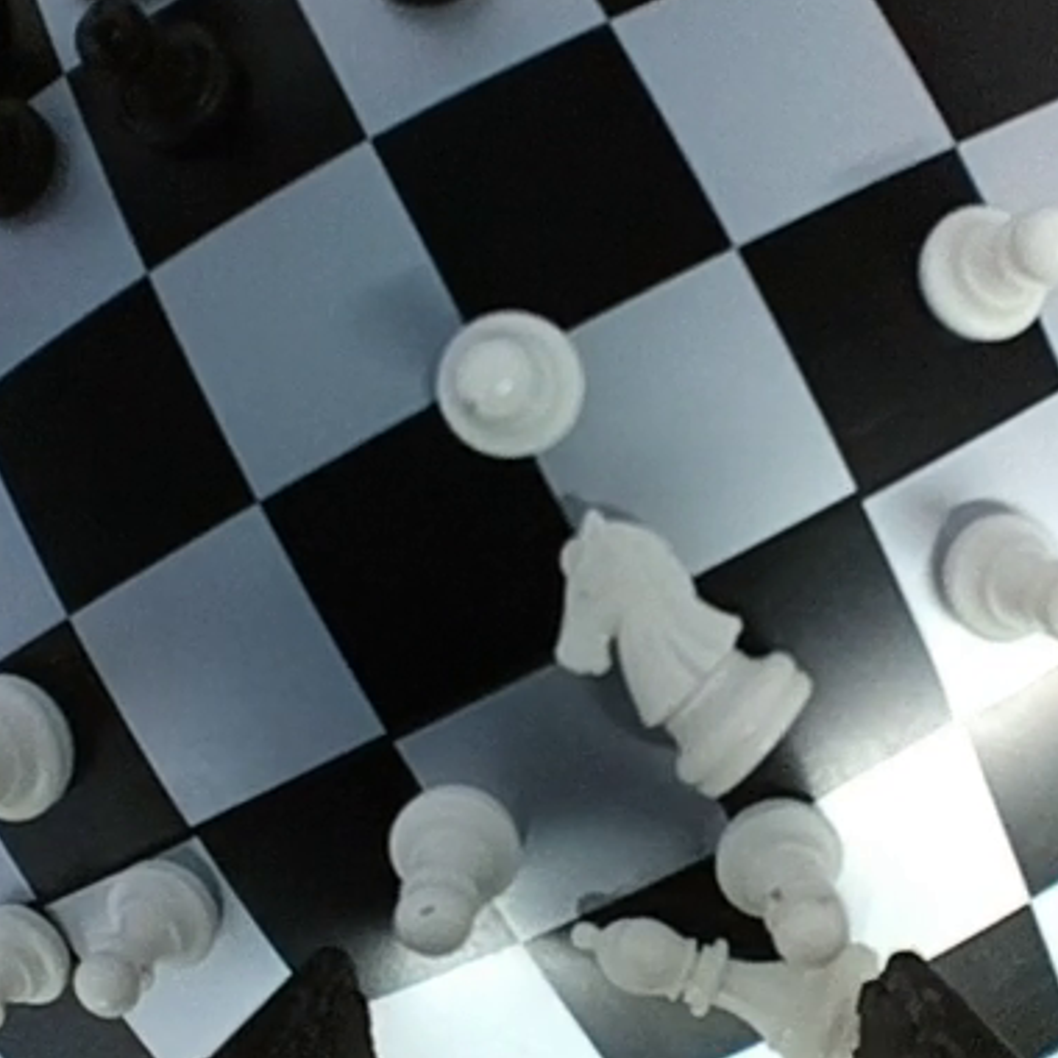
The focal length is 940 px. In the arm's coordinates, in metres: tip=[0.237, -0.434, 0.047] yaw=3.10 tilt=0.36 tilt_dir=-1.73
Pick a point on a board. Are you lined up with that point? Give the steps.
Board: pixel (171, 488)
Where the gripper would land: (613, 948)
Error right in the image ~ -0.053 m
Error up in the image ~ 0.055 m
Image right, in the arm's axes = (cos(yaw), sin(yaw)) = (cos(3.10), sin(3.10)) = (-0.999, 0.042)
Image up, in the arm's axes = (-sin(yaw), cos(yaw)) = (-0.042, -0.999)
Move = error right * image right + error up * image up = -0.053 * (-0.999, 0.042) + 0.055 * (-0.042, -0.999) = (0.051, -0.057) m
Goal = tip + move = (0.237, -0.434) + (0.051, -0.057) = (0.288, -0.491) m
Distance to move = sqrt(0.051**2 + (-0.057)**2) = 0.076 m
Lined up (within 0.02 m)? 0.076 >= 0.02, so no
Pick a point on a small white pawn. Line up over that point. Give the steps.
Small white pawn: pixel (992, 265)
Where the gripper would land: (613, 948)
Error right in the image ~ 0.043 m
Error up in the image ~ 0.081 m
Image right, in the arm's axes = (cos(yaw), sin(yaw)) = (cos(3.10), sin(3.10)) = (-0.999, 0.042)
Image up, in the arm's axes = (-sin(yaw), cos(yaw)) = (-0.042, -0.999)
Move = error right * image right + error up * image up = 0.043 * (-0.999, 0.042) + 0.081 * (-0.042, -0.999) = (-0.046, -0.079) m
Goal = tip + move = (0.237, -0.434) + (-0.046, -0.079) = (0.191, -0.513) m
Distance to move = sqrt((-0.046)**2 + (-0.079)**2) = 0.091 m
Lined up to begin with (within 0.02 m)? 0.091 >= 0.02, so no
